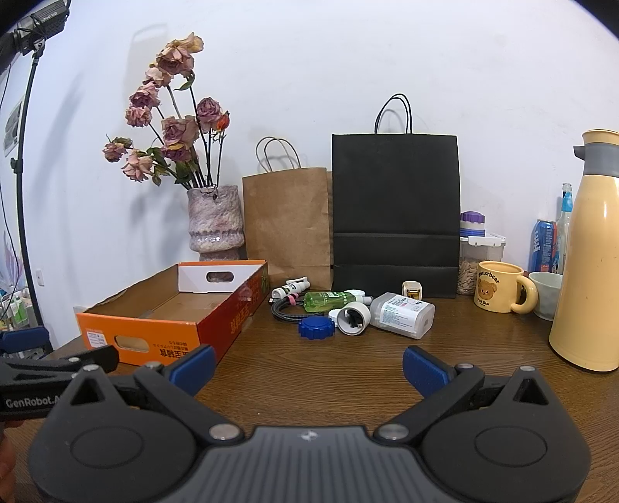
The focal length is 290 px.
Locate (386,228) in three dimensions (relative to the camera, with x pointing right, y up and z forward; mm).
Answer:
(150, 100, 554)

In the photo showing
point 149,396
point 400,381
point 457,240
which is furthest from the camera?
point 457,240

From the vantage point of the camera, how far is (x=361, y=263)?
580 mm

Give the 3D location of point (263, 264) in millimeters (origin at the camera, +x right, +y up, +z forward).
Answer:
(-100, 30, 606)

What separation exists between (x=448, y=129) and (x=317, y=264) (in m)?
0.46

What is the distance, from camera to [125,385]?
0.242 feet

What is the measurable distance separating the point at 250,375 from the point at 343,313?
174 millimetres

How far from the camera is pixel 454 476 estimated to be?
39 mm

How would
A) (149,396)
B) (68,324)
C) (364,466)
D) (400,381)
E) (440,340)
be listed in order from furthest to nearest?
(68,324) → (440,340) → (400,381) → (149,396) → (364,466)

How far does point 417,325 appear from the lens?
1.271ft

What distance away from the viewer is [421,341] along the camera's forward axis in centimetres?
39.2

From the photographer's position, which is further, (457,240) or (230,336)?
(457,240)

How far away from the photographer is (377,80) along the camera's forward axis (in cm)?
56.6

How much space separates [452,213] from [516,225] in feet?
0.83

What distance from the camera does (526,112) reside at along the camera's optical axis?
0.49 metres

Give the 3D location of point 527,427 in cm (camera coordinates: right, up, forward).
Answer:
(5.1, -3.5, 4.6)

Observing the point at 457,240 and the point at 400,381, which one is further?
the point at 457,240

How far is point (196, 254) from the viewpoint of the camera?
80.0cm

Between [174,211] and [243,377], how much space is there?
2.126 ft

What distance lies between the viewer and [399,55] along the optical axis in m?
0.53

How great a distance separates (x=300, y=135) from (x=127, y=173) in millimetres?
422

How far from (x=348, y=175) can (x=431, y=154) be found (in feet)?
0.58

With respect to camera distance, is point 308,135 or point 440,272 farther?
point 308,135
